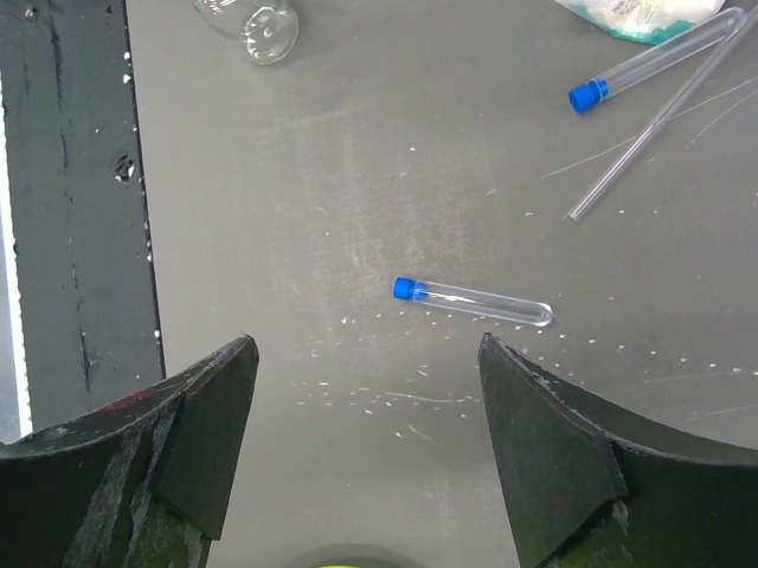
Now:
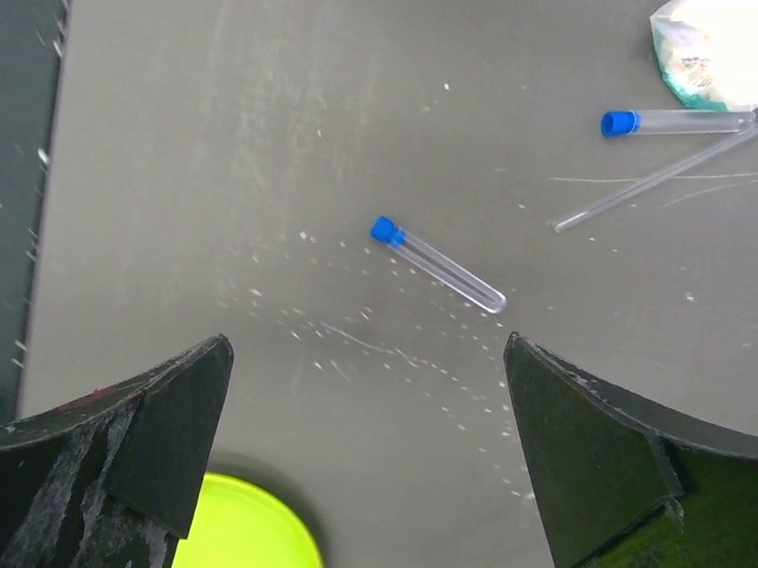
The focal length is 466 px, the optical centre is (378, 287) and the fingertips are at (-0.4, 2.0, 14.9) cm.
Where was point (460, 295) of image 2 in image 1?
[505, 321]
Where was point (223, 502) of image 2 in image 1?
out of view
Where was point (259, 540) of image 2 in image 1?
out of view
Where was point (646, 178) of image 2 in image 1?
[643, 131]
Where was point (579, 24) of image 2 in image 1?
[505, 41]
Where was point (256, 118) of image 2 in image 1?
[279, 244]
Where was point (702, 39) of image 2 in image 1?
out of view
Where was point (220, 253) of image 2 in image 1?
[287, 361]
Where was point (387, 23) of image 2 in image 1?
[347, 128]
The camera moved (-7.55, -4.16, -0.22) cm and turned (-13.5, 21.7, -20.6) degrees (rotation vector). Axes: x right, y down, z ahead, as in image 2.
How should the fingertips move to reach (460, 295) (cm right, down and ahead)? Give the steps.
In image 1: (505, 321)
Lens distortion: small
Corrected for the turn = (505, 321) rotated by (13.5, -21.7, 20.6) degrees = (328, 222)
Shift in x = 328 - 460 = -132 px
Pixels from centre = 328 - 378 = -50 px
Depth = (focal length * move right - pixels from centre * move ahead) / shift = (466 * (-7.55) - (-50) * (-0.22)) / (-132) = (-3518.3 - 11) / (-132) = -3529.3 / (-132) = 26.7 cm
Right of the camera = (x - centre x) * depth / focal length = (460 - 378) * 26.7 / 466 = 4.7 cm
Down from the camera = (y - centre y) * depth / focal length = (295 - 287) * 26.7 / 466 = 0.5 cm
From the fingertips = (right, down, depth) - fingertips = (4.7, 0.5, 26.7) - (-0.4, 2.0, 14.9) = (5.1, -1.5, 11.8) cm
Between the fingers? no
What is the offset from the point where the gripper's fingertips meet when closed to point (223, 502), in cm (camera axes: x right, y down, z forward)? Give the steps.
In image 1: out of view, so can't triangulate
Depth ≈ 27.0 cm
Right of the camera ≈ -9.1 cm
Down from the camera ≈ 12.6 cm
From the fingertips = (right, down, depth) - fingertips = (-9.1, 12.6, 27.0) - (-0.4, 2.0, 14.9) = (-8.7, 10.6, 12.1) cm
Between the fingers? no
